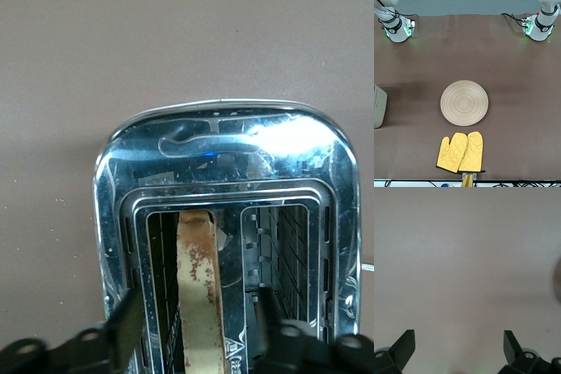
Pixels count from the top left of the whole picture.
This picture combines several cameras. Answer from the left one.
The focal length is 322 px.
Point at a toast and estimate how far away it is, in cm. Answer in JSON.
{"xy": [198, 291], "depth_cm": 14.8}
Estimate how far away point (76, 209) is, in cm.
35.8
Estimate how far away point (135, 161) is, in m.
0.165
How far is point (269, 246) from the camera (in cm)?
30.6
